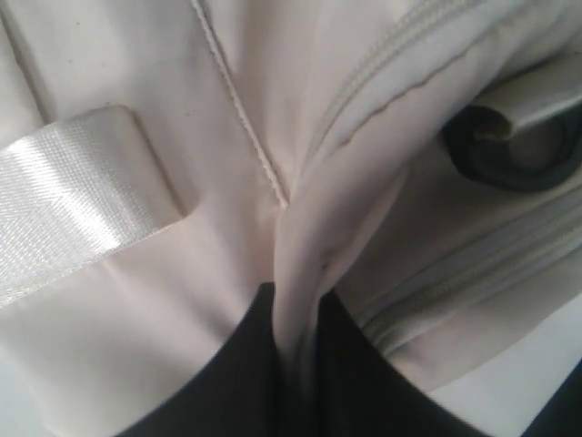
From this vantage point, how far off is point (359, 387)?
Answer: 7.2 cm
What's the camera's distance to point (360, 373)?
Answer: 7.6 cm
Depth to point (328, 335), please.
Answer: 8.9 cm
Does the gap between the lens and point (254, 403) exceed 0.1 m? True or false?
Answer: False
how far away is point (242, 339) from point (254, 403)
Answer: 2.1 cm
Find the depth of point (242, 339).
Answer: 8.8 cm
